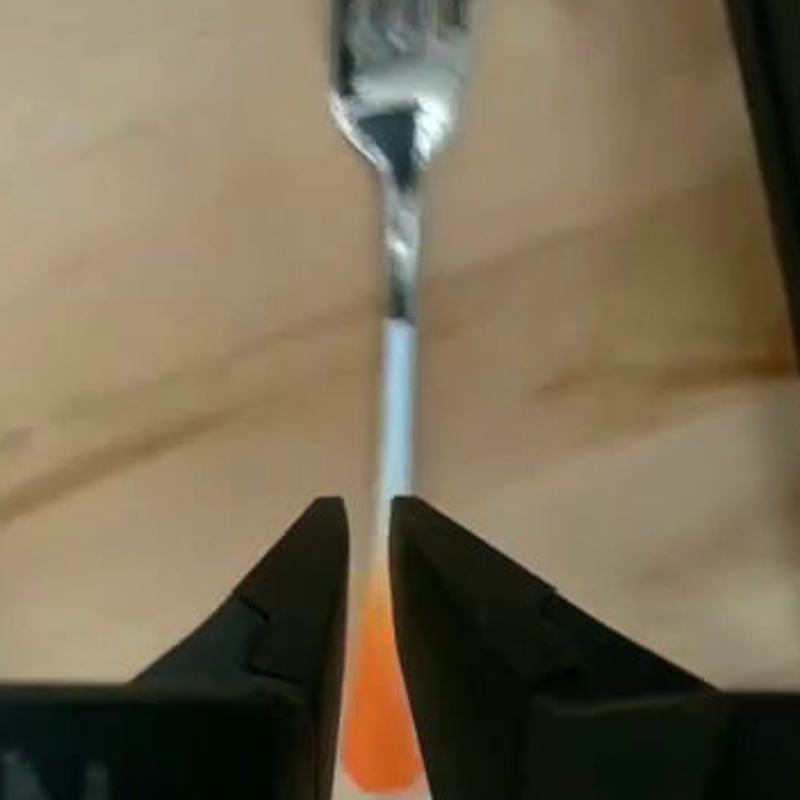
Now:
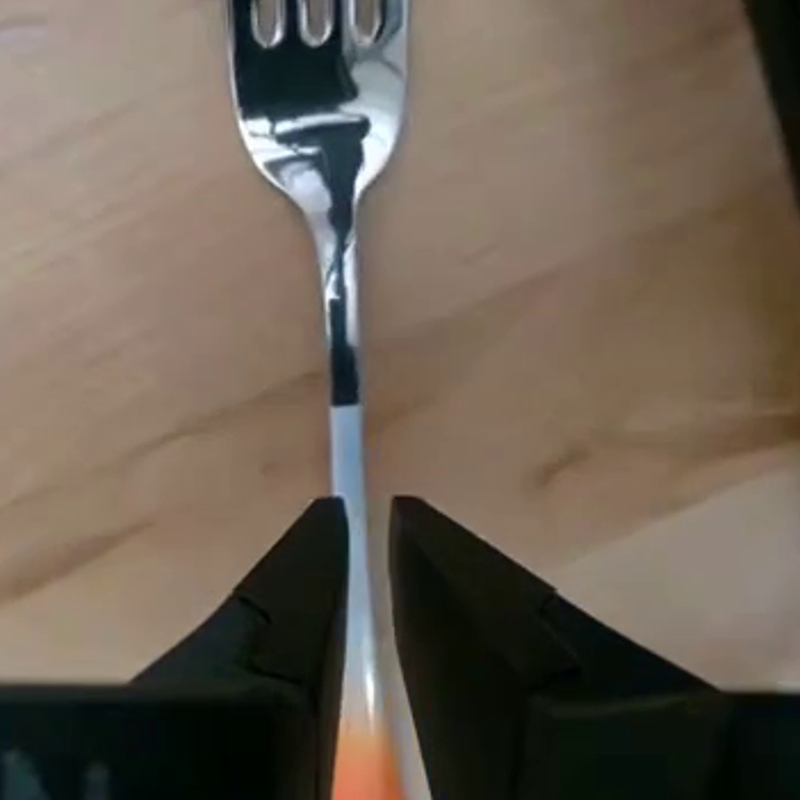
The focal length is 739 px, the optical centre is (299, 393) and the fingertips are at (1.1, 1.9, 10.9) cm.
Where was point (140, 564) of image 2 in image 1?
[234, 444]
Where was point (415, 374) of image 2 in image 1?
[456, 305]
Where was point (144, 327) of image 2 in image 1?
[250, 253]
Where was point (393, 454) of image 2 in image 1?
[433, 367]
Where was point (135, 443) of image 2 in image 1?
[237, 344]
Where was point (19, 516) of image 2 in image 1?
[143, 398]
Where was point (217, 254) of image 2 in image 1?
[310, 199]
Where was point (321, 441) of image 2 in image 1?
[378, 352]
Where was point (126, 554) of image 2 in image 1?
[225, 434]
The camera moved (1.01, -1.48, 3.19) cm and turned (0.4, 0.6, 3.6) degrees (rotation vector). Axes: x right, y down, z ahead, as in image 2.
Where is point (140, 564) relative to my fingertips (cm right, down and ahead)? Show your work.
Same point in image 1: (234, 444)
Lens distortion: small
With the camera's turn undone = (234, 444) rotated by (-0.4, -0.6, -3.6) degrees = (230, 453)
Shift in y = 453 - 564 = -111 px
Pixels from centre = 453 - 393 = 60 px
Depth = (focal length * move down - pixels from centre * move ahead) / shift = (739 * (-1.48) - 60 * 3.19) / (-111) = (-1093.72 - 191.4) / (-111) = -1285.12 / (-111) = 11.6 cm
Right of the camera = (x - centre x) * depth / focal length = (140 - 299) * 11.6 / 739 = -2.5 cm
Down from the camera = (y - centre y) * depth / focal length = (564 - 393) * 11.6 / 739 = 2.7 cm
From the fingertips = (right, down, depth) - fingertips = (-2.5, 2.7, 11.6) - (1.1, 1.9, 10.9) = (-3.6, 0.8, 0.7) cm
Between the fingers? maybe
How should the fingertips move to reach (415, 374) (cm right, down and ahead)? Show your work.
Same point in image 1: (456, 305)
Lens distortion: small
With the camera's turn undone = (456, 305) rotated by (-0.4, -0.6, -3.6) degrees = (442, 301)
Shift in y = 301 - 374 = -73 px
Pixels from centre = 301 - 393 = -92 px
Depth = (focal length * move down - pixels from centre * move ahead) / shift = (739 * (-1.48) - (-92) * 3.19) / (-73) = (-1093.72 - (-293.48)) / (-73) = -800.24 / (-73) = 11.0 cm
Right of the camera = (x - centre x) * depth / focal length = (415 - 299) * 11.0 / 739 = 1.7 cm
Down from the camera = (y - centre y) * depth / focal length = (374 - 393) * 11.0 / 739 = -0.3 cm
From the fingertips = (right, down, depth) - fingertips = (1.7, -0.3, 11.0) - (1.1, 1.9, 10.9) = (0.6, -2.2, 0.1) cm
Between the fingers? no
